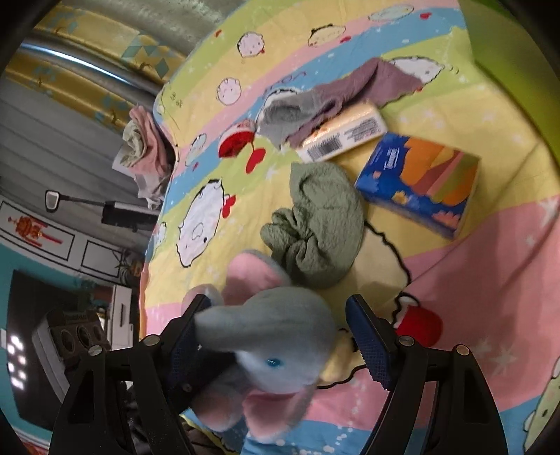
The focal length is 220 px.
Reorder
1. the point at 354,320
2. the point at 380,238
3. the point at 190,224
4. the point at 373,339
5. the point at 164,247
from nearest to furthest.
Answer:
the point at 373,339, the point at 354,320, the point at 380,238, the point at 190,224, the point at 164,247

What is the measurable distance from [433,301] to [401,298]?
0.02 m

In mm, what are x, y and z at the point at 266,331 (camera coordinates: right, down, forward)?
(-5, 41, 89)

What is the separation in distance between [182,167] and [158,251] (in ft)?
0.82

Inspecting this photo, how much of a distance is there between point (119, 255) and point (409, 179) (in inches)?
99.41

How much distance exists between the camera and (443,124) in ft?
0.36

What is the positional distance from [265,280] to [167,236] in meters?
0.38

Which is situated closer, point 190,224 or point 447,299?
point 447,299

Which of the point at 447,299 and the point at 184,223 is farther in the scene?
the point at 184,223

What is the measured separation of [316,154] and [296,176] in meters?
0.02

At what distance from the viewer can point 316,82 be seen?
0.24 m

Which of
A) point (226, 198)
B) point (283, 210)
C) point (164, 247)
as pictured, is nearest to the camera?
point (283, 210)

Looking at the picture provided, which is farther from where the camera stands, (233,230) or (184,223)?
(184,223)

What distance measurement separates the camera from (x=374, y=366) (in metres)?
0.07

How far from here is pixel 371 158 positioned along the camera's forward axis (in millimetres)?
125

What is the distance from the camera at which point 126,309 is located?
1.60 meters

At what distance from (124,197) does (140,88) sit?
913 mm

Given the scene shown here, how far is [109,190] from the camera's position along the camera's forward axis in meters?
1.23

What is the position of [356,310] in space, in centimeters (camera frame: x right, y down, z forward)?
(3.8, 3.5, 9.8)

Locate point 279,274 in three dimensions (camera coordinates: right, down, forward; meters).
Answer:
(0.001, 0.021, 0.126)

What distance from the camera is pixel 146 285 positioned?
0.42 m

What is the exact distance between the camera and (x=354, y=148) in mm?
164

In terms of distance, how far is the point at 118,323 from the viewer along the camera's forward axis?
1492mm
